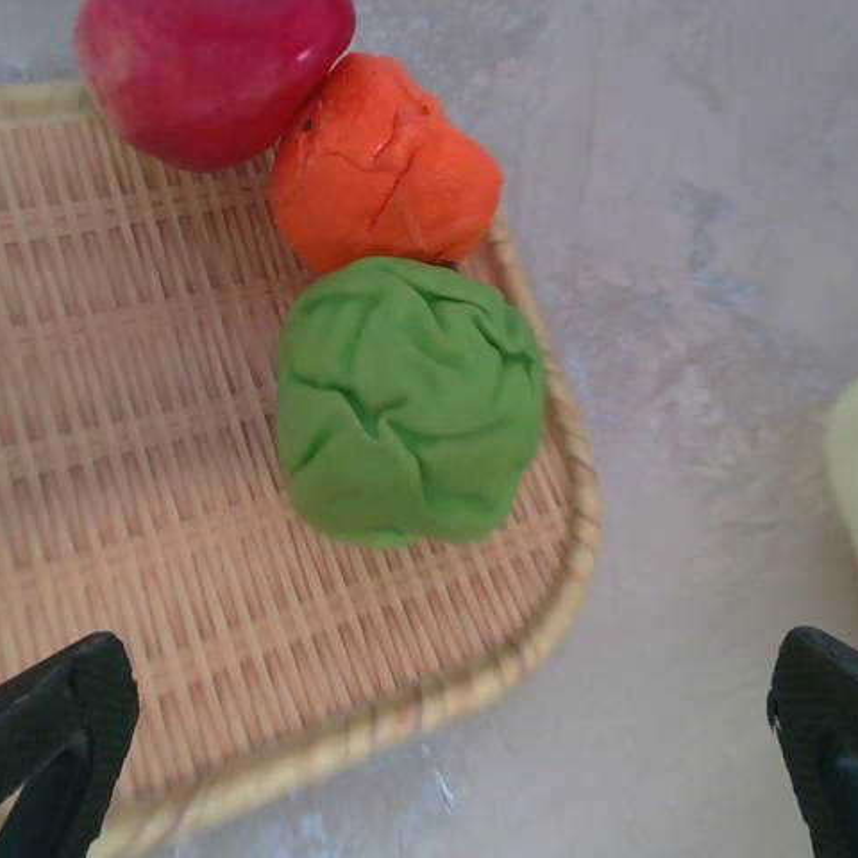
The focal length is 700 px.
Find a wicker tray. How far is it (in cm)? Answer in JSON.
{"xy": [86, 299], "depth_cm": 19.3}
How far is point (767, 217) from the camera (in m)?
0.294
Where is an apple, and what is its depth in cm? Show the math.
Pixel: (202, 81)
Opposite edges: (88, 85), (317, 85)
Size in the image = 317 − 88 = 229 px
Actual size ≈ 5.5 cm
Depth = focal length × actual size ÷ size in the image = 700 × 5.5 ÷ 229 = 16.8 cm
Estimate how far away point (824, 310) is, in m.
0.290
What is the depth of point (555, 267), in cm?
25.6
